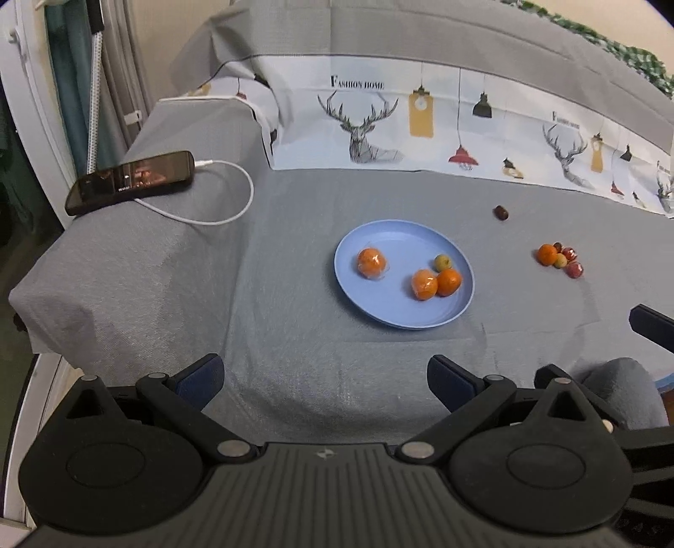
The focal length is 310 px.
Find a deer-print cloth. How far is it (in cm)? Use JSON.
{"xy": [421, 126], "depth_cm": 65.6}
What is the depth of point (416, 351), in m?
0.36
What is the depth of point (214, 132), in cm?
40.3
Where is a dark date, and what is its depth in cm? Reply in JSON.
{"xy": [500, 212], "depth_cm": 52.7}
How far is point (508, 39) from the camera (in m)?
0.51
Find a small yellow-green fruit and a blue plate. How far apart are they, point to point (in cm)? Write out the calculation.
Small yellow-green fruit: at (443, 262), depth ≈ 42.8 cm
Blue plate: at (379, 311), depth ≈ 39.1 cm
Offset in the image plane ≈ 11.9 cm
Depth offset = 42.8 - 39.1 = 3.7 cm
Total distance = √(offset in the image plane² + depth offset²) = √(11.9² + 3.7²) = 12.5 cm
